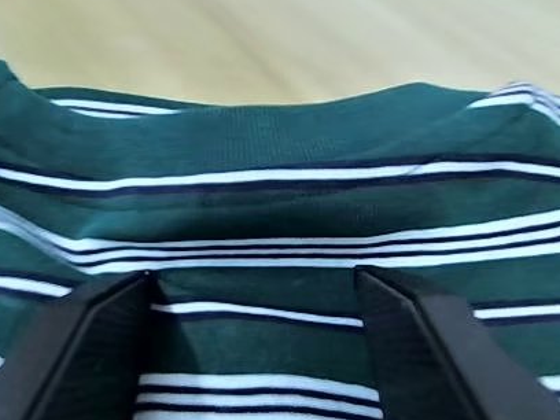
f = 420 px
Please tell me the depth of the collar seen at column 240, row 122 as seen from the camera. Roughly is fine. ~5 inches
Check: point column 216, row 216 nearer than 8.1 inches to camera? yes
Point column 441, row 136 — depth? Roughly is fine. ~5 inches
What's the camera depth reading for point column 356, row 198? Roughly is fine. ~4 inches
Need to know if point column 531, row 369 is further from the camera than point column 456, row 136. no
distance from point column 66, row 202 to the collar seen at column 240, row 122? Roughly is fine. ~2 inches
